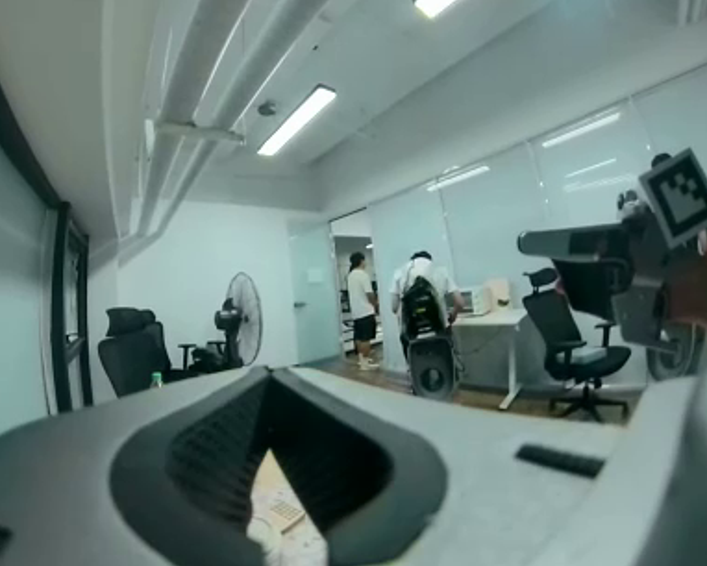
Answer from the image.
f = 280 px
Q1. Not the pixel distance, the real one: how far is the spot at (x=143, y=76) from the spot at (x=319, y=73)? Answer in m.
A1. 2.18 m

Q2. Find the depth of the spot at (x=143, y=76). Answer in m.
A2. 0.58 m

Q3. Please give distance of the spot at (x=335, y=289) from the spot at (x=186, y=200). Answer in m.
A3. 2.64 m

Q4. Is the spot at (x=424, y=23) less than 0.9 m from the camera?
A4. no

